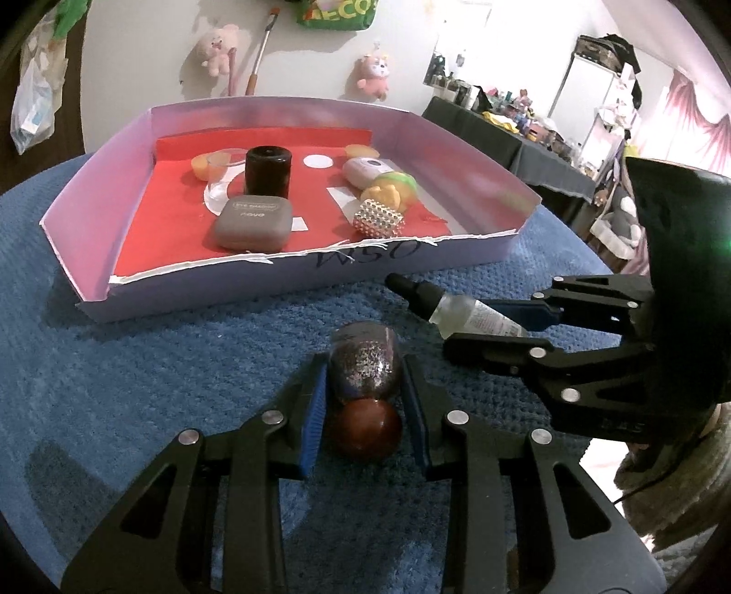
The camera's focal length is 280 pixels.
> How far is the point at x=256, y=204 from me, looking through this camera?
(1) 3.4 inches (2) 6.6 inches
2
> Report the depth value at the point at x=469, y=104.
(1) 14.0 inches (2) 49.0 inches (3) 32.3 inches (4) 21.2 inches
2
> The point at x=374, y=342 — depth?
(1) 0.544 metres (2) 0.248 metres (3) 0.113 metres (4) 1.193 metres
3
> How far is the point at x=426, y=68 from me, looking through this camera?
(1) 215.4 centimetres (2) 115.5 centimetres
2
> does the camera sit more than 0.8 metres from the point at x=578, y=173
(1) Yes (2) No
1
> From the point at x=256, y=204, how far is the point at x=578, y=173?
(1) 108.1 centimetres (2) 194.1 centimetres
2
